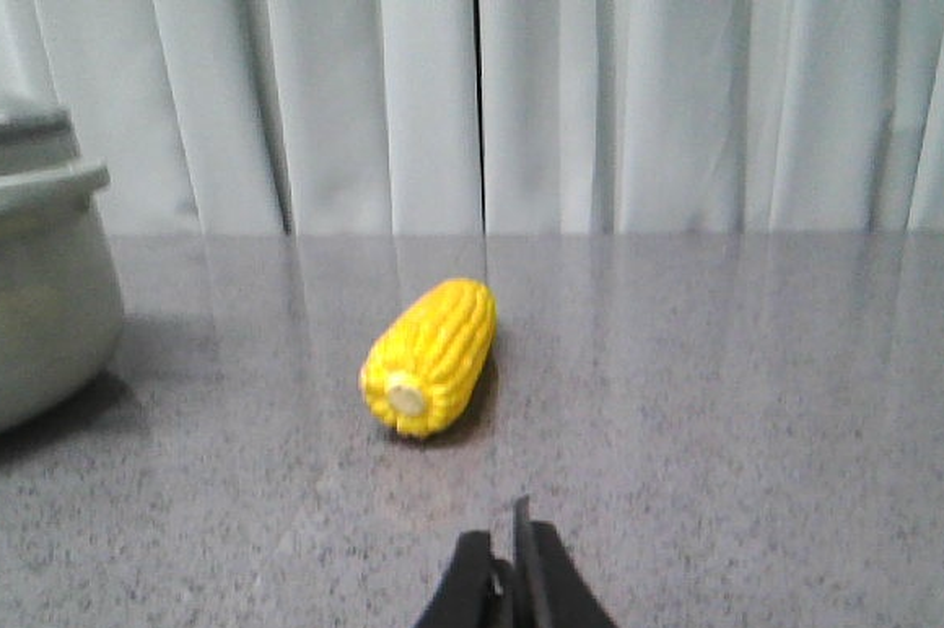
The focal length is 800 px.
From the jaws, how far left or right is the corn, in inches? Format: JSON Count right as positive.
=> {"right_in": -1.5}
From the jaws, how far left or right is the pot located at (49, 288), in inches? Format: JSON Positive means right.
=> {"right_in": -8.3}
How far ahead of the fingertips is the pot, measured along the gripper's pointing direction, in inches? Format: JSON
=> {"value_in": 10.4}
